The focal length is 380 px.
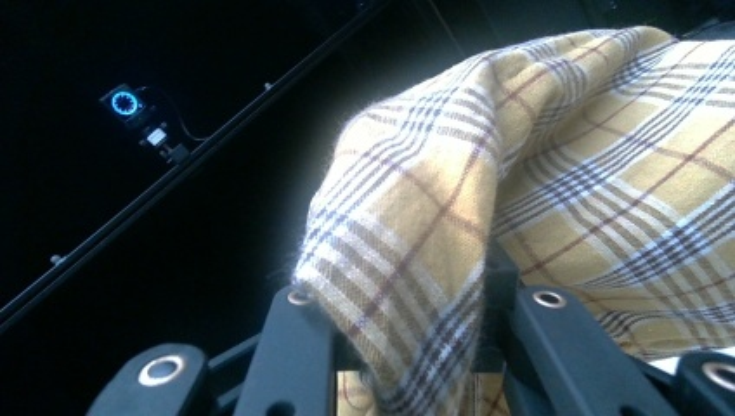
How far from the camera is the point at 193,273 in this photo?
1.008m

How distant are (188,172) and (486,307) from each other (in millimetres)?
1013

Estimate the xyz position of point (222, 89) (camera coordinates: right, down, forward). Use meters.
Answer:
(-0.397, -0.326, 1.034)

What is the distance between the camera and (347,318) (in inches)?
2.57

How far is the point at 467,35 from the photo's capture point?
1.455 metres

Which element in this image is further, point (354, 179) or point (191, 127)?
point (191, 127)

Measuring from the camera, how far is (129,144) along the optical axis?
0.919m

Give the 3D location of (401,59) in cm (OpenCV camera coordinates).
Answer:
(12.7, -54.9, 139.6)

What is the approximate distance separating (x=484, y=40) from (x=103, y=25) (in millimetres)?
1247

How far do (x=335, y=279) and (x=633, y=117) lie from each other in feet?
0.287

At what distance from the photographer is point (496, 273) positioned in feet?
0.244

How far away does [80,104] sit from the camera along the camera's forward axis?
0.868m

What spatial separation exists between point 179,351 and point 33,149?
105.6 cm

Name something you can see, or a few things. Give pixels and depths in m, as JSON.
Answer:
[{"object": "fabric", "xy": [555, 200], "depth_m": 0.097}]

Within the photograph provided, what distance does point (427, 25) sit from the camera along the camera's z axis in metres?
1.433

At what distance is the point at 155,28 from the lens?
94.6 cm

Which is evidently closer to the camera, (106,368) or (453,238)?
(453,238)
